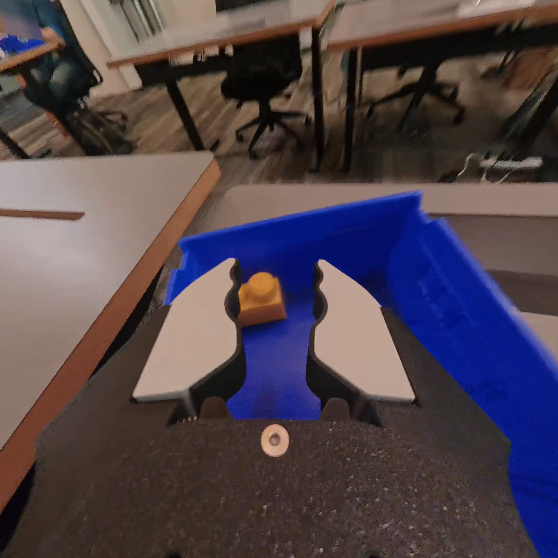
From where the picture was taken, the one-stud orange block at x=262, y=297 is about 220 millimetres away.
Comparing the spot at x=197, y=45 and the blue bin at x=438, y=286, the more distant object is the spot at x=197, y=45.
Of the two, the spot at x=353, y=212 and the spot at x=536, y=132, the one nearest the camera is the spot at x=353, y=212.
